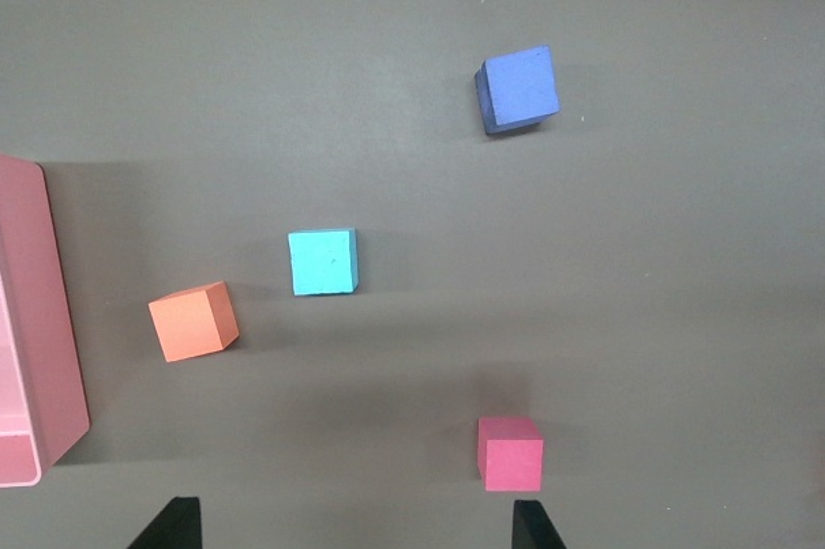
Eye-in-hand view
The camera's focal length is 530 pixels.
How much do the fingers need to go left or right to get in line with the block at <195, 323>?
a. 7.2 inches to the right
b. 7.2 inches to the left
b
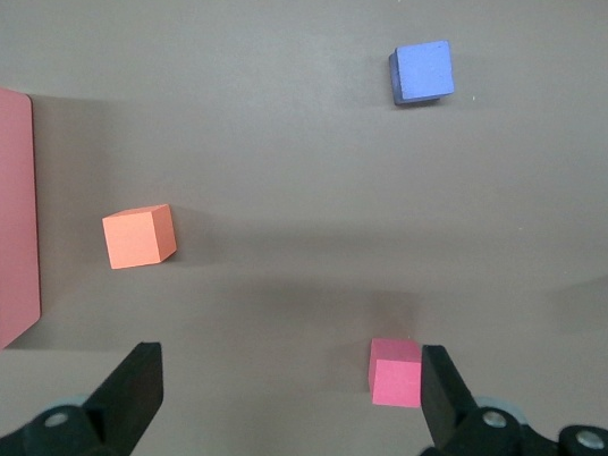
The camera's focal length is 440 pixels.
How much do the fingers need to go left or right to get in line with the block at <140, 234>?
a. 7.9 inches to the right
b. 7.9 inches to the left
b
